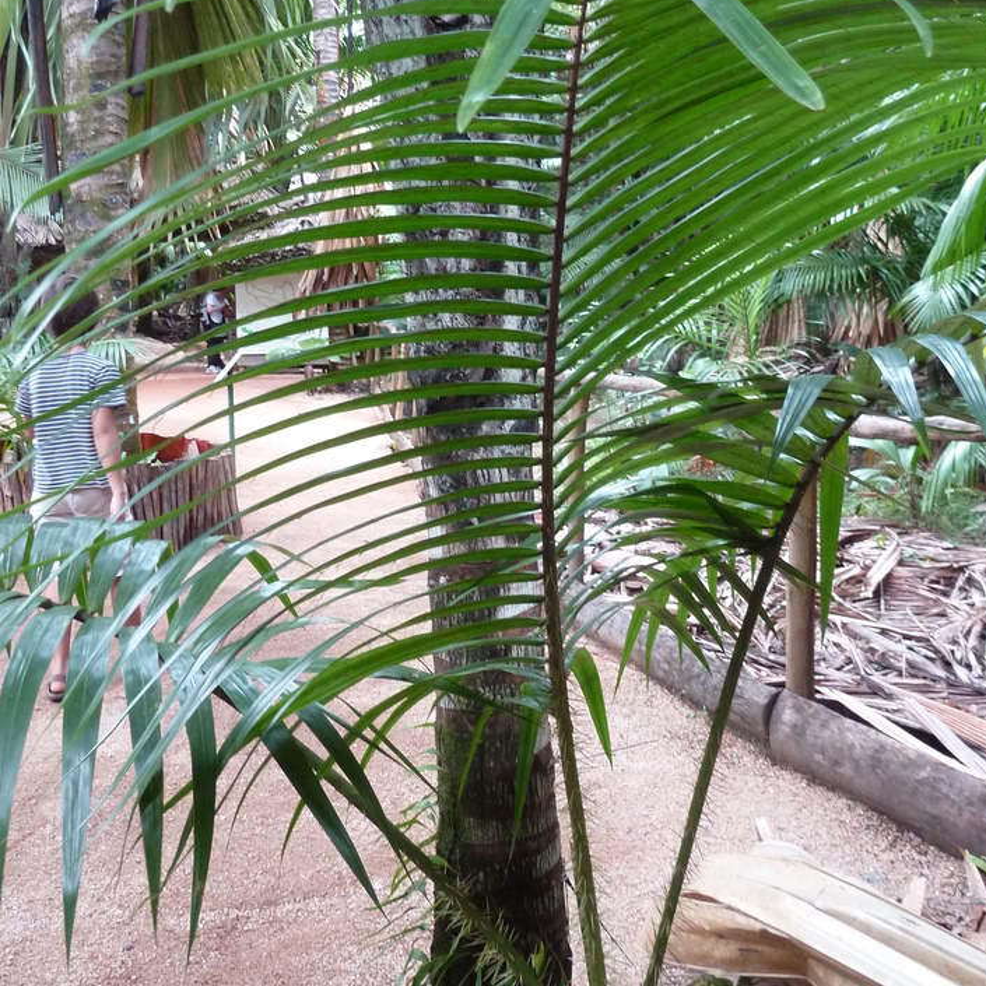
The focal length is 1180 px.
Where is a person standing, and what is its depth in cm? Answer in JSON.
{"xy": [73, 441], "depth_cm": 505.1}
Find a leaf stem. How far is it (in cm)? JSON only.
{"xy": [548, 595], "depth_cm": 205.7}
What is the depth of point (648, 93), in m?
1.745
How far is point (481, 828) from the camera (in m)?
2.556
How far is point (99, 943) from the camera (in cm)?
362.6
